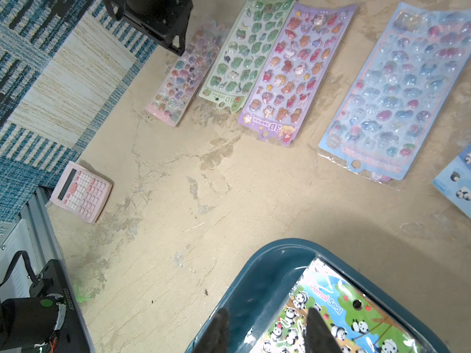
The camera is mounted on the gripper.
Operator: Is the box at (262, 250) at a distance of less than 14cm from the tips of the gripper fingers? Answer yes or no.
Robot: Yes
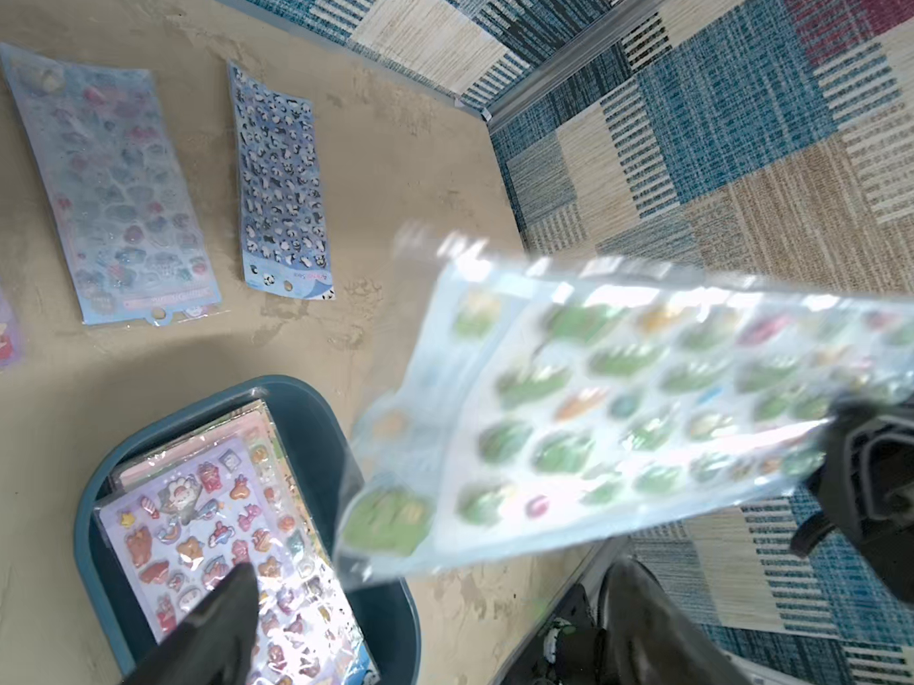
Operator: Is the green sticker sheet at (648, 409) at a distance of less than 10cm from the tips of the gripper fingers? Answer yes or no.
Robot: Yes
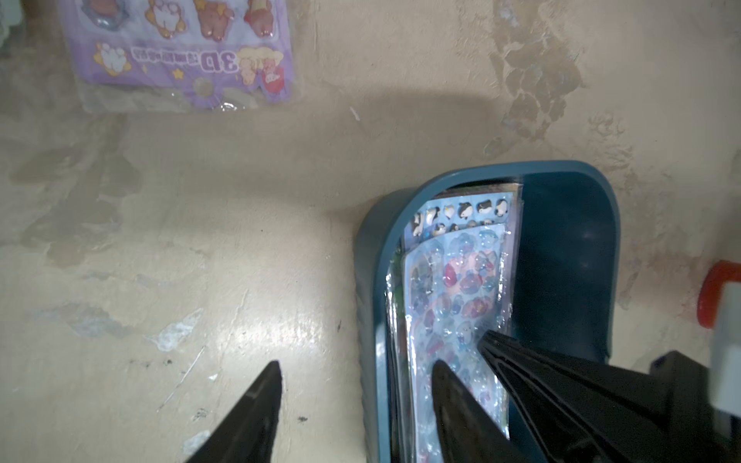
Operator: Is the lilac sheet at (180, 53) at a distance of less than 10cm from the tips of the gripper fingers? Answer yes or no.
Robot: No
